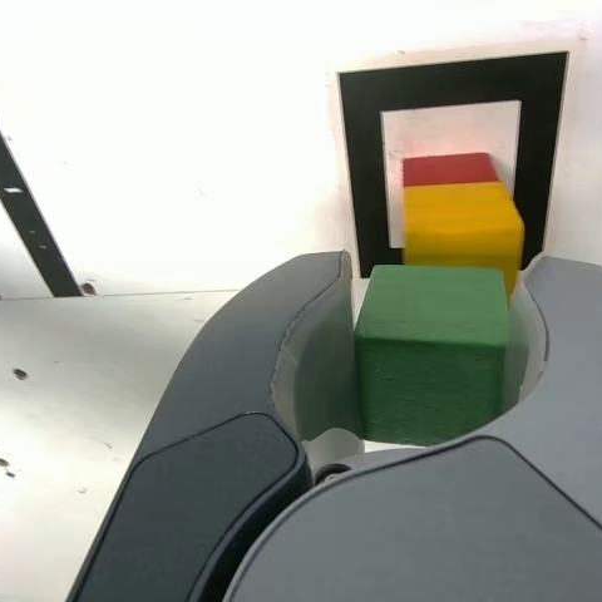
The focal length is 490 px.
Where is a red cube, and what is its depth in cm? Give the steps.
Position in the image: (449, 169)
Opposite edges: (402, 171), (496, 167)
Apparent size = sqrt((496 - 402)**2 + (171 - 167)**2) = 94 px
Actual size ~ 4.2 cm
Depth = focal length * actual size / apparent size = 490 * 4.2 / 94 = 21.9 cm
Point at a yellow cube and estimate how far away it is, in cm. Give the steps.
Position in the image: (463, 231)
Opposite edges: (404, 240), (522, 240)
Apparent size = 522 - 404 = 118 px
Actual size ~ 4.0 cm
Depth = focal length * actual size / apparent size = 490 * 4.0 / 118 = 16.6 cm
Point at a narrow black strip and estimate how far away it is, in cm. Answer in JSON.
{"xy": [3, 188], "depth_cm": 25.7}
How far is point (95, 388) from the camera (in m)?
0.339
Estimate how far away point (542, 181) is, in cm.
23.5
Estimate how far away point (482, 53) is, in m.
0.206
